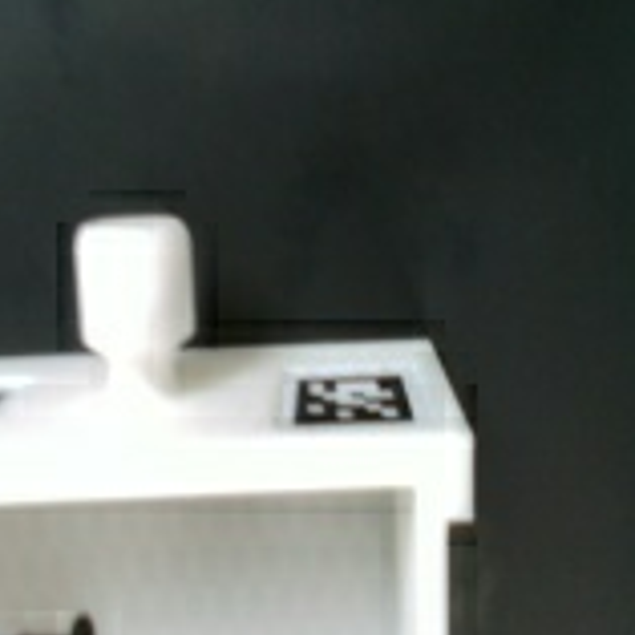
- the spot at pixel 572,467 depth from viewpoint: 14.5 centimetres
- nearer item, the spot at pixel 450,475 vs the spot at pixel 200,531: the spot at pixel 450,475
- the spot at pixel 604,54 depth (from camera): 13.3 centimetres
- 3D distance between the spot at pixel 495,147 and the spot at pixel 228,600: 8.3 centimetres
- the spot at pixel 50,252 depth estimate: 13.9 centimetres
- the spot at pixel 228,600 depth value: 14.9 centimetres
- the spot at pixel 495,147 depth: 13.6 centimetres
